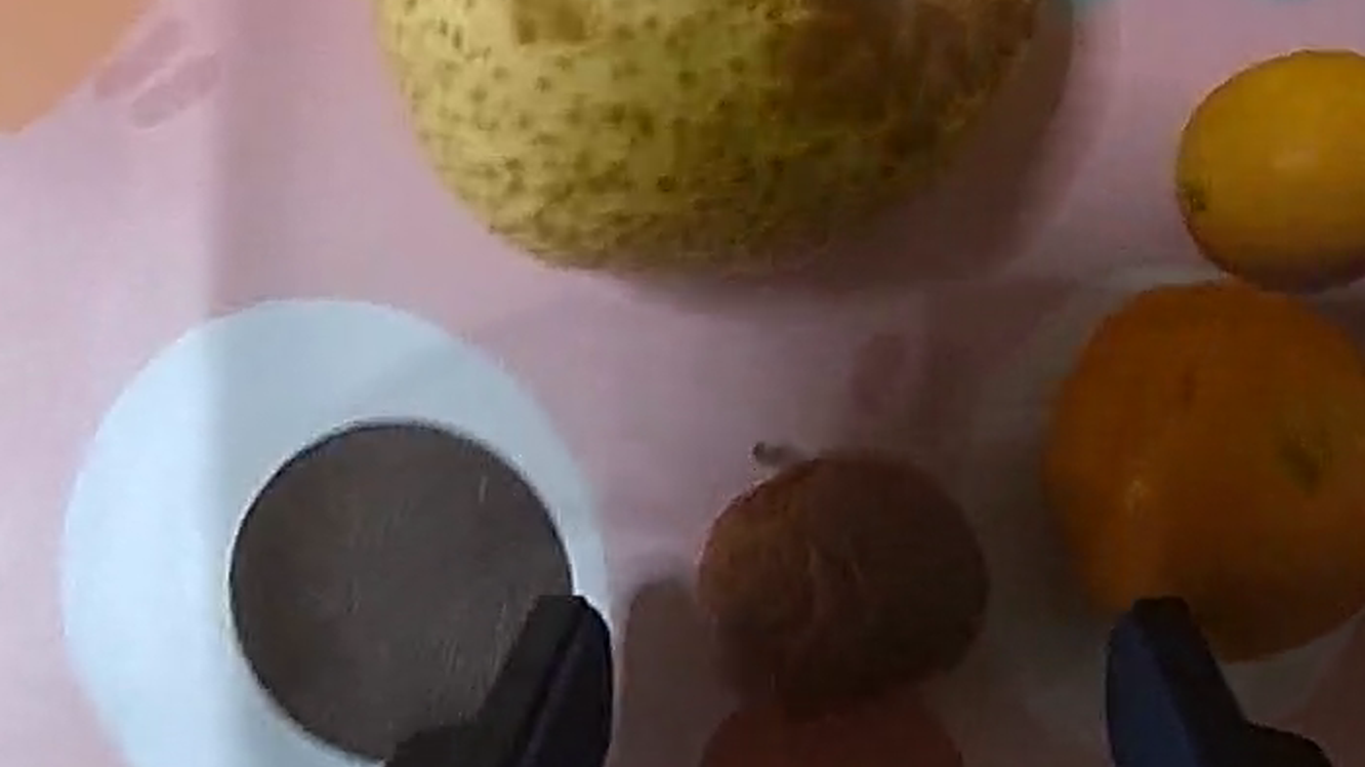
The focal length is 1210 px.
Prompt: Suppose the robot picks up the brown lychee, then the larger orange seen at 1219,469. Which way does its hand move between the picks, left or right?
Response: right

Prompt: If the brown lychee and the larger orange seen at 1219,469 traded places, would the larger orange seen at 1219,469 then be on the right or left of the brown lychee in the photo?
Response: left

